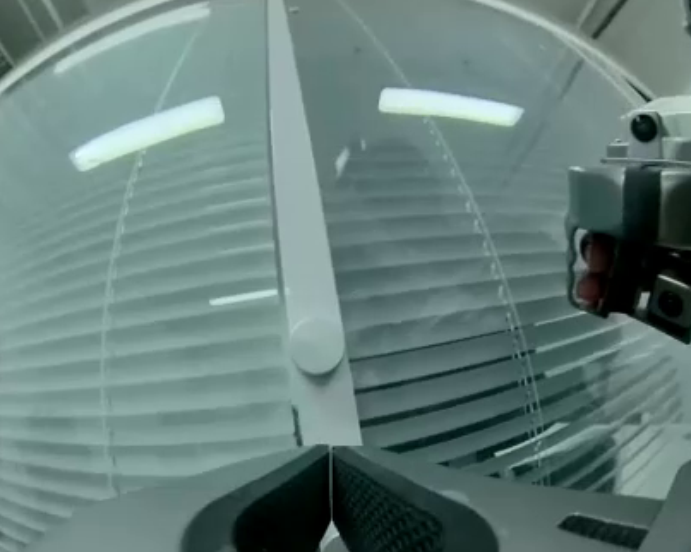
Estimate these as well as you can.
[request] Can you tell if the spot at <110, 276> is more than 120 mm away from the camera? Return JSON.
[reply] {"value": true}
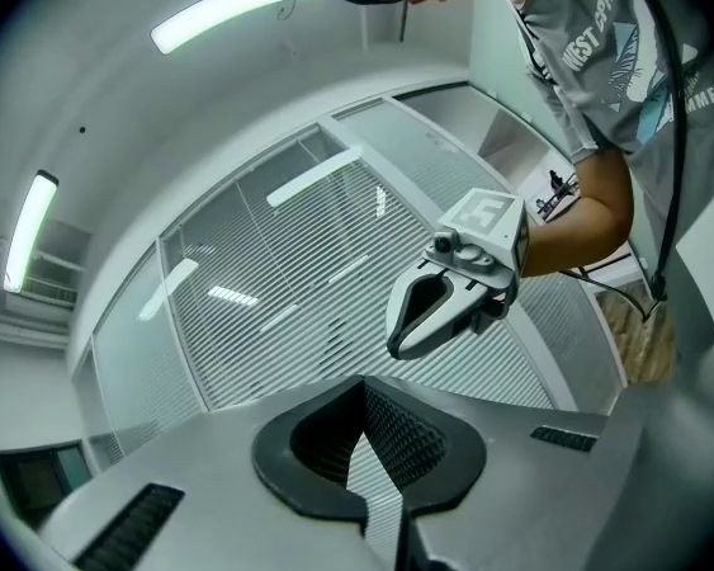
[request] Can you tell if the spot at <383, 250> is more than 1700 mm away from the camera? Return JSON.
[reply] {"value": false}
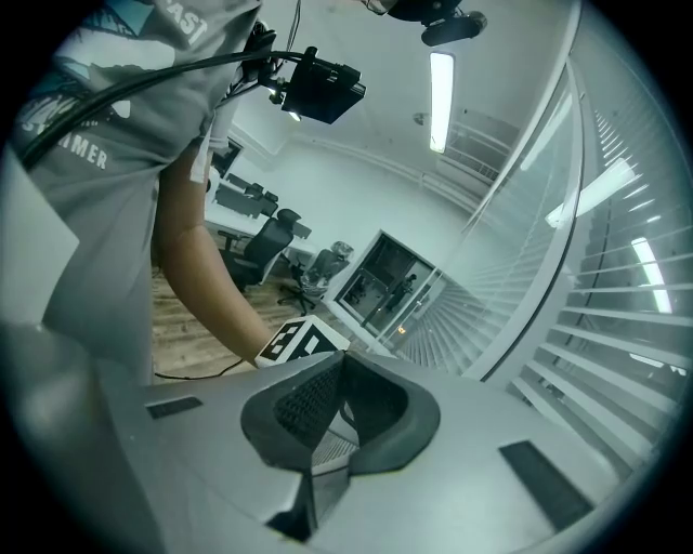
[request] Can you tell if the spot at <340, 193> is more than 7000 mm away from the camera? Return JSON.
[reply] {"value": false}
